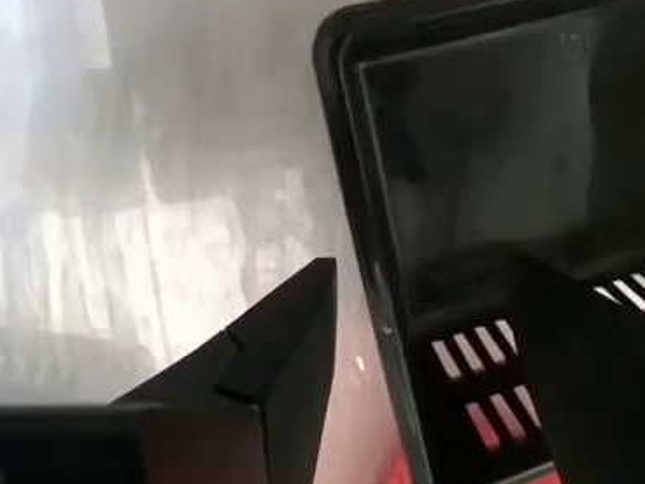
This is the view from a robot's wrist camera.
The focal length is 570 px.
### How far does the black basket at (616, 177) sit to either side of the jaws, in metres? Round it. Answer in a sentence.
Centering the tool tip on the black basket at (616, 177) calls for a sideways translation of 0.06 metres to the right.

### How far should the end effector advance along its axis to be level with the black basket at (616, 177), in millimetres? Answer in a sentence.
Projected onto the approach axis, the distance from the fingertips to the black basket at (616, 177) comes to 69 millimetres.

